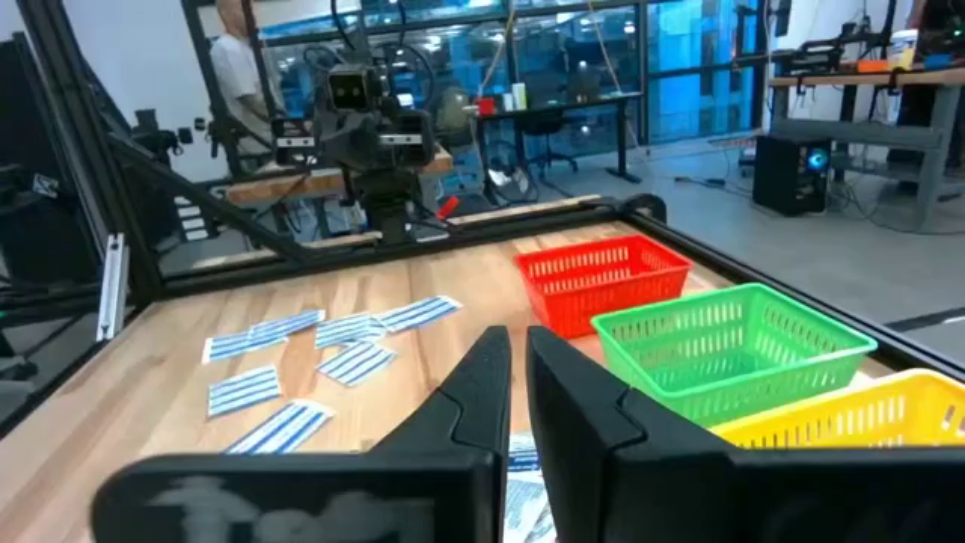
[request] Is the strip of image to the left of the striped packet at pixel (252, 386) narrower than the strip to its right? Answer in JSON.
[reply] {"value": "yes"}
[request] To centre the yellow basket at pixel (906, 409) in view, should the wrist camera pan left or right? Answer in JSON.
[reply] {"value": "right"}
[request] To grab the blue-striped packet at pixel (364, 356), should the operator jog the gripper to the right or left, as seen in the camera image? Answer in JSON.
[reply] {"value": "left"}
